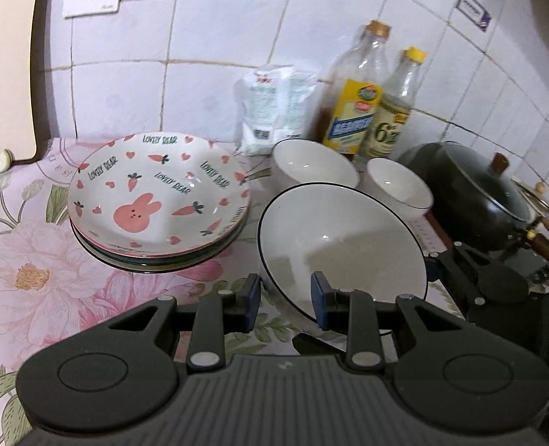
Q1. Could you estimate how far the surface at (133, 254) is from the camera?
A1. 19.9 cm

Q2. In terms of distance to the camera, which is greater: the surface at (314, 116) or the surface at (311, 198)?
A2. the surface at (314, 116)

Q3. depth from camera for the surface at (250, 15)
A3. 29.9 cm

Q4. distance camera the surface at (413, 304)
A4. 8.7 cm

